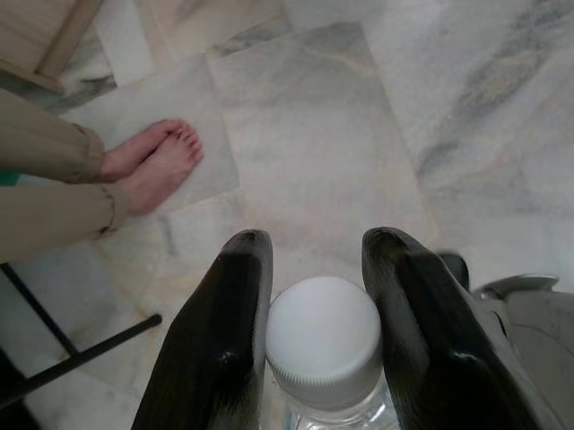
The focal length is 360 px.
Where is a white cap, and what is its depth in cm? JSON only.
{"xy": [324, 324], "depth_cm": 7.8}
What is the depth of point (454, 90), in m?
0.66
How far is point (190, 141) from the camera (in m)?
0.77
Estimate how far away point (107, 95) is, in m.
0.88
